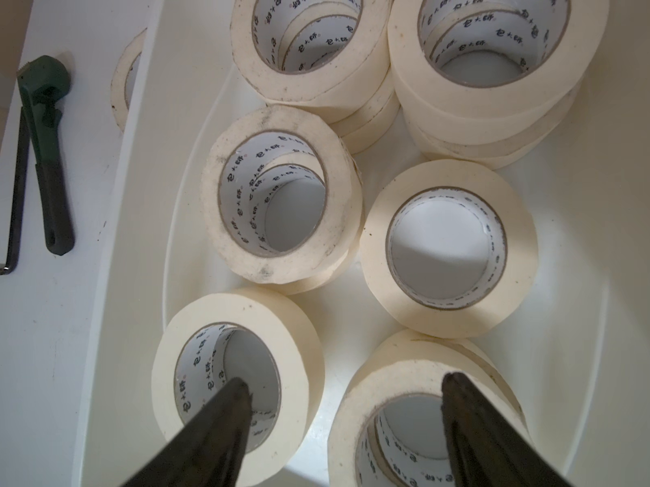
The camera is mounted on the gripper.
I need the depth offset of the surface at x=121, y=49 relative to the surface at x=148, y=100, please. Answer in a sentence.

It's 0.123m deeper.

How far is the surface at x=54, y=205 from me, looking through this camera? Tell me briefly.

Roughly 0.325m from the viewpoint.

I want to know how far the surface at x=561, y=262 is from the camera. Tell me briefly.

Roughly 0.192m from the viewpoint.

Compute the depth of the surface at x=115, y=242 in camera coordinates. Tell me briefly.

Maybe 0.202m.

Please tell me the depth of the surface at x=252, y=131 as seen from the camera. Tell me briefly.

Around 0.190m.

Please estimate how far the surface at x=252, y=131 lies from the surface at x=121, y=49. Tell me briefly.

0.271m or so.

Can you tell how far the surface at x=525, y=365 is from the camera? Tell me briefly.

0.195m or so.

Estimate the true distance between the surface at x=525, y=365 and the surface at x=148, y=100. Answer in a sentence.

I'd say 0.330m.

